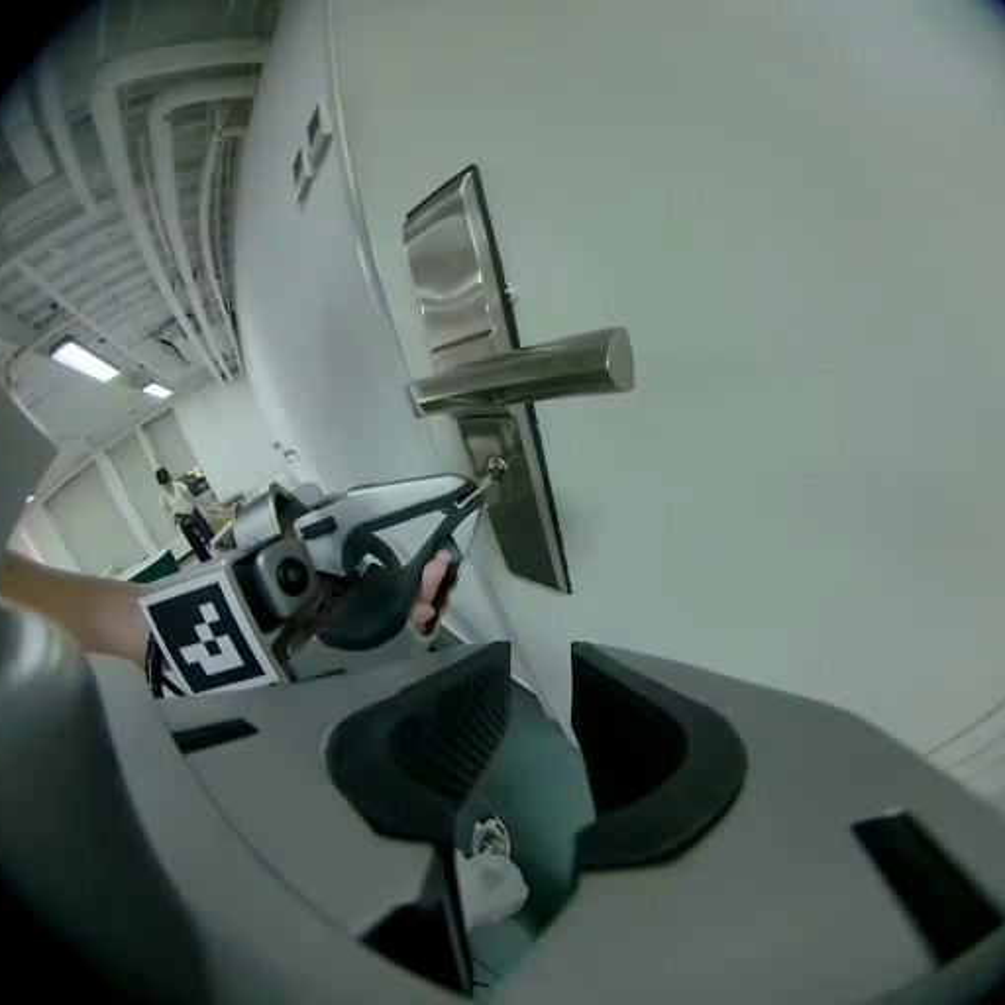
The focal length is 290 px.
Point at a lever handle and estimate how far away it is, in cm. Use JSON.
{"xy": [528, 368], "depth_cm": 9.8}
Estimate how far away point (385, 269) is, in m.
0.191
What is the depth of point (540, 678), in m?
0.517
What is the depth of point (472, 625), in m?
0.859
